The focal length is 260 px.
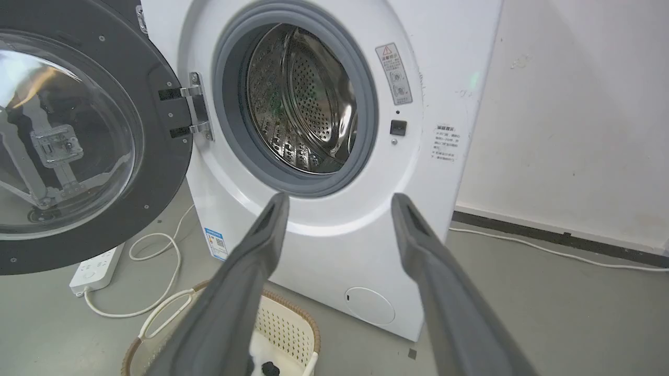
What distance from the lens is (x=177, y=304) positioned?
0.67 m

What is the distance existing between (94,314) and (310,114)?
81.3 centimetres

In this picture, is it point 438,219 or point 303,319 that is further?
point 303,319

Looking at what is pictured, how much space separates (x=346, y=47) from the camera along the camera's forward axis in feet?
1.16

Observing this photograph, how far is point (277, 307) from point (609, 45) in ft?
3.22

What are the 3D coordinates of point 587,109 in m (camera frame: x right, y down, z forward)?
(0.679, -0.199, 0.656)

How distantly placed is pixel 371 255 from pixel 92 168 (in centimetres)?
51.3

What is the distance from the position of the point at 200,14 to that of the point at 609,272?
4.040 feet

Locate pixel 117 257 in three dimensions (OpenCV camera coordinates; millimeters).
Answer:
(-695, 235, 800)

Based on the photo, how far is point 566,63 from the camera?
0.64 meters

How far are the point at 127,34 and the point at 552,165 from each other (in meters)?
1.07

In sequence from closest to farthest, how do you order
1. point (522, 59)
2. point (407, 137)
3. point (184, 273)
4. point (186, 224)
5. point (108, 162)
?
point (407, 137)
point (108, 162)
point (522, 59)
point (184, 273)
point (186, 224)

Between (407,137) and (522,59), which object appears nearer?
(407,137)

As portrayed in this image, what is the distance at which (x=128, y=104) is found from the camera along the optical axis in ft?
1.41

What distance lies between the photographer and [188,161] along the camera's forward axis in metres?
0.54

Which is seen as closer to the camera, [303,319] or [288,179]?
[303,319]

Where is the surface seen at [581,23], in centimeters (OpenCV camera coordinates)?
(60.5, -39.3, 58.6)

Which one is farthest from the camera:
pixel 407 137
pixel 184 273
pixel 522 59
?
pixel 184 273

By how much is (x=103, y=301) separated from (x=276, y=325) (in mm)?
526

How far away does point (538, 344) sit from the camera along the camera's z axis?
556mm

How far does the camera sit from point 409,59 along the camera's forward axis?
0.32 meters

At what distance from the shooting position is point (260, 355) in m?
0.44

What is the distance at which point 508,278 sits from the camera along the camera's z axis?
728mm
